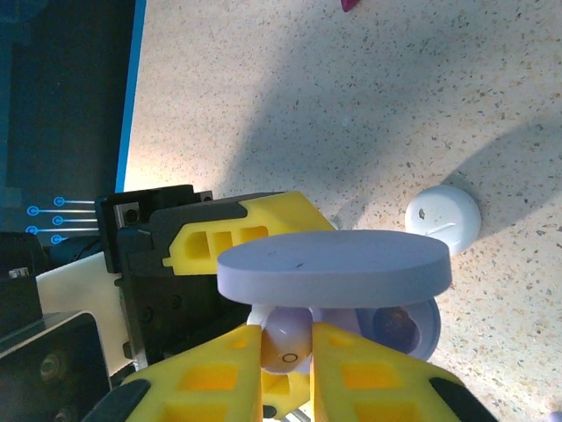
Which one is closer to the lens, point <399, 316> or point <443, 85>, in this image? Point <399, 316> is closer.
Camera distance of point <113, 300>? Close to 14.9cm.
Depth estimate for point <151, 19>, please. Point <151, 19> sits about 56.7cm away.
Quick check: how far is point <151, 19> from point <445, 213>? The distance is about 57.1cm.
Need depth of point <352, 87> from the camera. Point <352, 87> sits about 30.2cm away.
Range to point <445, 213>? 22.8cm.
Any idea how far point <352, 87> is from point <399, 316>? They're about 24.6cm apart.
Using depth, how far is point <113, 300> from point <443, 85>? Roughly 25.3cm.
